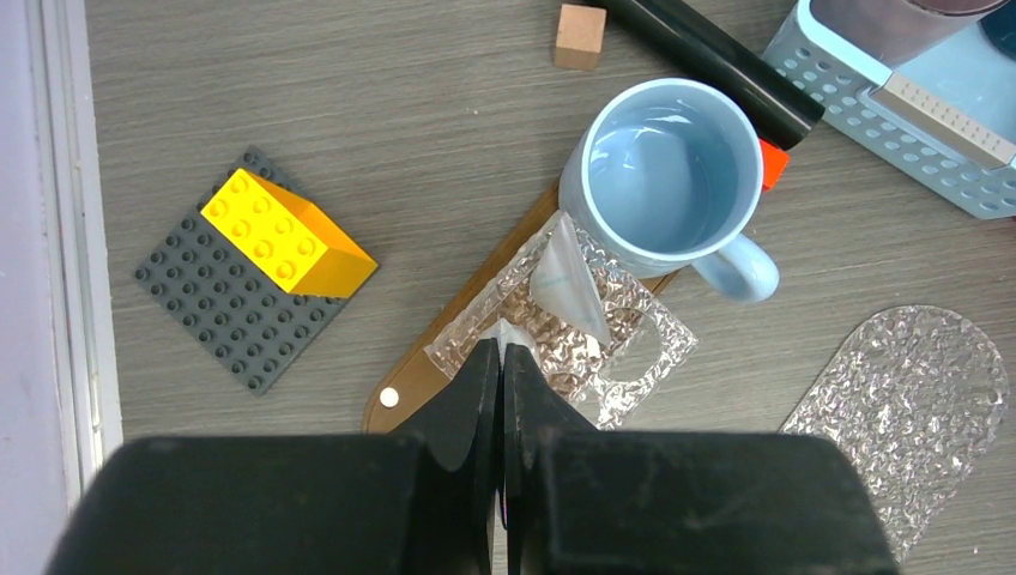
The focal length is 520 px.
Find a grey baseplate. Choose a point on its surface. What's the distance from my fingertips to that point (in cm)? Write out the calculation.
Where the fingertips would meet: at (496, 352), depth ≈ 14.9 cm
Grey baseplate: at (255, 324), depth ≈ 35.9 cm
Ahead = object depth − fingertip depth = 35.9 − 14.9 = 21.0 cm
Right of the fingertips ≈ -17.3 cm
Down from the fingertips ≈ 0.6 cm
Total distance = √(ahead² + right² + down²) = √(21.0² + (-17.3)² + 0.6²) = 27.2 cm
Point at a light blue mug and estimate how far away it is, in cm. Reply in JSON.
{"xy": [661, 176], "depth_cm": 33.4}
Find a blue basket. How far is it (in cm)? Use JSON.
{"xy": [925, 113], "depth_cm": 28.0}
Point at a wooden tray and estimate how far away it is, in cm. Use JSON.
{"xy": [417, 380], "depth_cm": 34.0}
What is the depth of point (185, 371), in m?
0.372
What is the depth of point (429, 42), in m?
0.375
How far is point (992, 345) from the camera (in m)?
0.356
